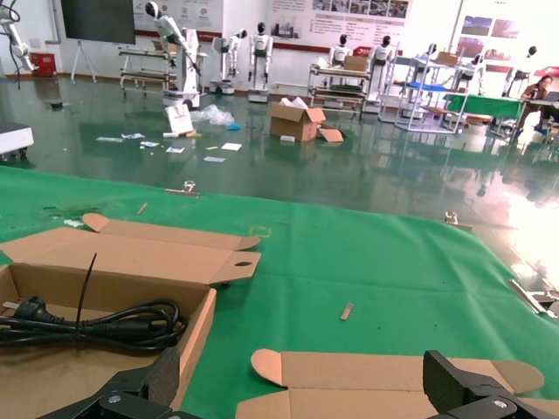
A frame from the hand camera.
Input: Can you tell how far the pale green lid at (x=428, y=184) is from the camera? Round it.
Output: not in the image
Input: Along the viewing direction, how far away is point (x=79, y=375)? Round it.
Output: 1 ft
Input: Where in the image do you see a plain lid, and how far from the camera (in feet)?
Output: (x=384, y=380), 1 ft
